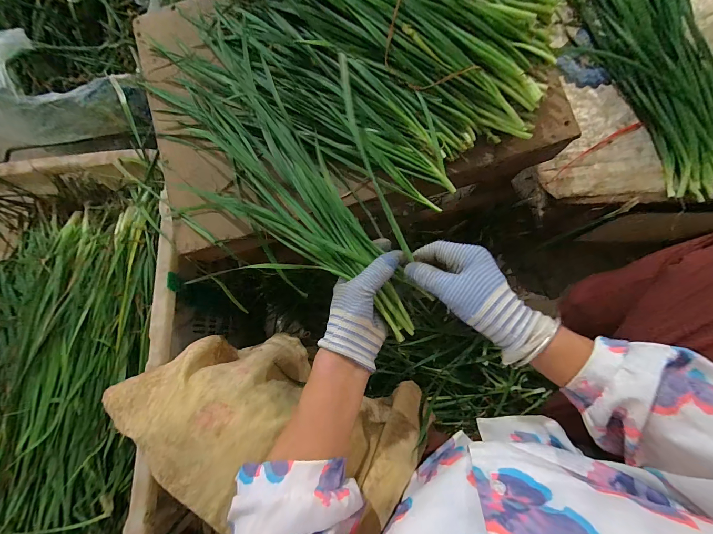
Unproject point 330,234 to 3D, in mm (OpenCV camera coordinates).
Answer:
(-30, -38, 362)

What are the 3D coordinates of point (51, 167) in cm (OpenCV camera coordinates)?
(-56.7, -18.5, 57.8)

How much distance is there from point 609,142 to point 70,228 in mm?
982

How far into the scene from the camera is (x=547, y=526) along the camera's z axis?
0.587ft

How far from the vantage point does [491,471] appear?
0.766 feet

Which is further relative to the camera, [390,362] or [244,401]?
[390,362]

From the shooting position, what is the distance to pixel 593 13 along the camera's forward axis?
54.5 centimetres

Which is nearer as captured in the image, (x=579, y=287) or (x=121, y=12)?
(x=579, y=287)

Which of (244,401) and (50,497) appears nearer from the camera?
(244,401)

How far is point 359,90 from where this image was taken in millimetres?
401

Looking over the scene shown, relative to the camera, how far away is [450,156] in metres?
0.403

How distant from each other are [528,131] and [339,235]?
26.9 centimetres

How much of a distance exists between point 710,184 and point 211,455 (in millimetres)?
775

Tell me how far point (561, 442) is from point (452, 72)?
0.430 metres

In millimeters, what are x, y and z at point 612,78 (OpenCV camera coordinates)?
(435, -320, 527)

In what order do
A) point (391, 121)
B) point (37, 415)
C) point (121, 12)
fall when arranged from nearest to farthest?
point (391, 121) < point (37, 415) < point (121, 12)

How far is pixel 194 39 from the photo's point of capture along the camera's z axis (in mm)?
485

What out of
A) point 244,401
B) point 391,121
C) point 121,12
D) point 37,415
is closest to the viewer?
point 244,401

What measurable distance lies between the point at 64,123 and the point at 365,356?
702mm

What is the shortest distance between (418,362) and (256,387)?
1.123 feet

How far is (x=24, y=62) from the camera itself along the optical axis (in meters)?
0.608

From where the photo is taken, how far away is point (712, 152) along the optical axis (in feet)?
1.556

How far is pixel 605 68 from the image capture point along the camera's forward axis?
53.0 cm
